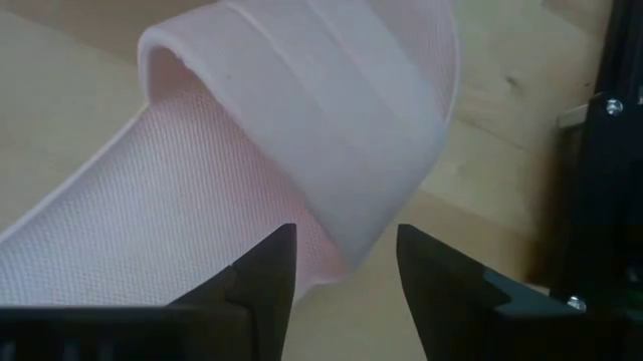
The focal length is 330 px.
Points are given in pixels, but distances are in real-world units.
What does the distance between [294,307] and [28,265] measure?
0.107 metres

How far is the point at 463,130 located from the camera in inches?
7.70

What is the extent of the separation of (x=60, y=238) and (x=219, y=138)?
0.229 feet

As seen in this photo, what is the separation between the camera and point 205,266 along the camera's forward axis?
135 millimetres

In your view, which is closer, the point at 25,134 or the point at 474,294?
the point at 474,294

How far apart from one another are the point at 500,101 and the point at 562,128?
0.047 m

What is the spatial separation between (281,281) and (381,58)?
0.331 feet

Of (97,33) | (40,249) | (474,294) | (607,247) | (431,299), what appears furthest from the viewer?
(607,247)

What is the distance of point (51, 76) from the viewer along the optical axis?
5.66 inches

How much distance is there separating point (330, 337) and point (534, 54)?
22.1cm

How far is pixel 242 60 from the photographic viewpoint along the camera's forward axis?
10.6cm

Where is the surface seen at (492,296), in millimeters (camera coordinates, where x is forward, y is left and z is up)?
(62, -32, -22)

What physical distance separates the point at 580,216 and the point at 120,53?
25.6 centimetres

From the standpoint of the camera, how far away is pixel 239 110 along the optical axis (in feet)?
0.334

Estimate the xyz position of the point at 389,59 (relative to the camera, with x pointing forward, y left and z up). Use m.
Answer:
(0.139, -0.028, 0.052)

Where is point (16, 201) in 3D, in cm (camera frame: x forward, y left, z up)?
(13.5, 12.8, -0.8)

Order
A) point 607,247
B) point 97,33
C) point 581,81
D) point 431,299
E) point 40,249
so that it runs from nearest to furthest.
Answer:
point 431,299, point 40,249, point 97,33, point 607,247, point 581,81

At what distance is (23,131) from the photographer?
0.139 meters

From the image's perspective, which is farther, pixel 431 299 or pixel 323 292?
pixel 323 292

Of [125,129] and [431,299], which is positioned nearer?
[431,299]

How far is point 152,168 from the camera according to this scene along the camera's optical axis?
134mm

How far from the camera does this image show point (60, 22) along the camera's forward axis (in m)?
0.147

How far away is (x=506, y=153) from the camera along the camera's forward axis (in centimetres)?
20.3
